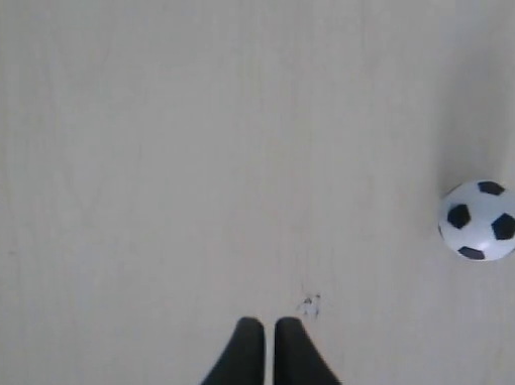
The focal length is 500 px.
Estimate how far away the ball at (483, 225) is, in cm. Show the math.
Physical size ~ 3.3 cm
Endpoints: (483, 179), (483, 260)
Size in the image = 260 - 179 = 81 px
Distance from the camera = focal length * physical size / size in the image = 500 * 3.3 / 81 = 20.4 cm
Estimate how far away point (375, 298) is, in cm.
23.4
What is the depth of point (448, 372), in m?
0.239
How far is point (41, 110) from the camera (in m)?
0.216
